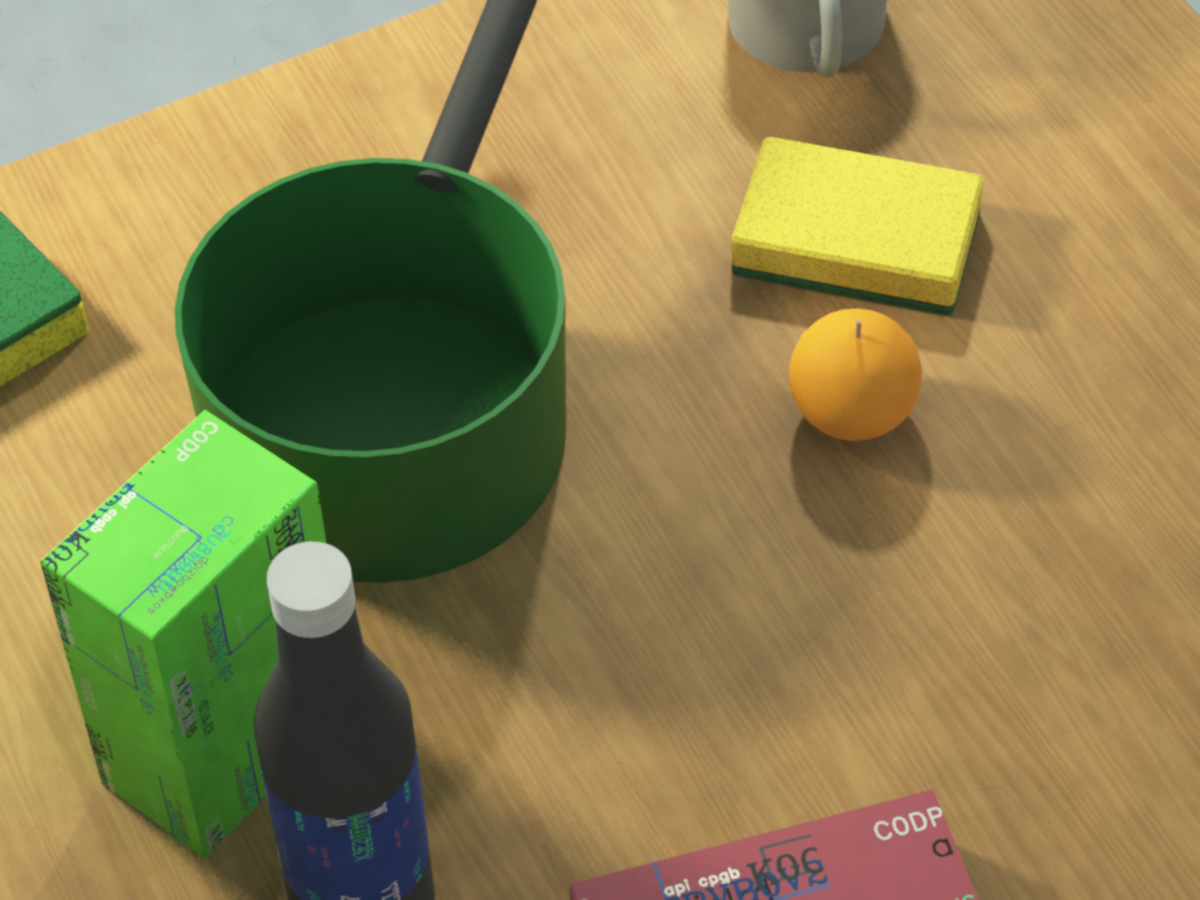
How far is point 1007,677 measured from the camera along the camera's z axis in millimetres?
1382

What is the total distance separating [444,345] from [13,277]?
0.203m

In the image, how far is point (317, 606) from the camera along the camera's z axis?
3.712 ft

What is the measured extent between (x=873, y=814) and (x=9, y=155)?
157.3 centimetres

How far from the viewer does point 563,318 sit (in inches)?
54.70

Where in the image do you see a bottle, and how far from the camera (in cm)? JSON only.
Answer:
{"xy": [337, 745], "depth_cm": 118.5}

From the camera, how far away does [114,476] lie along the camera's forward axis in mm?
1460

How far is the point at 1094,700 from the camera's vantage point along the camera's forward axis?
1.374 m

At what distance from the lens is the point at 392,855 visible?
4.095 ft

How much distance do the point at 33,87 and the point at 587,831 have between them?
1.562m

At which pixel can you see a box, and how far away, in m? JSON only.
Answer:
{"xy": [181, 624], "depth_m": 1.220}

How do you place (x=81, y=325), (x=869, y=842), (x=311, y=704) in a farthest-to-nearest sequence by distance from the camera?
1. (x=81, y=325)
2. (x=869, y=842)
3. (x=311, y=704)

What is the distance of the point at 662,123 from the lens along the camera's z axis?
1.585 metres

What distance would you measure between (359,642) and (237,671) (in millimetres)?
123

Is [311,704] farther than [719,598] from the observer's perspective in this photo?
No

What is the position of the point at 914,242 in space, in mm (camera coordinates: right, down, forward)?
(147, -97, 1499)

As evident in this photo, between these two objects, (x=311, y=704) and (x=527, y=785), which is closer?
(x=311, y=704)

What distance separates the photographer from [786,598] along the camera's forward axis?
4.625ft

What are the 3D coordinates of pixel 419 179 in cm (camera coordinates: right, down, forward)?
(-8.1, -12.2, 144.9)
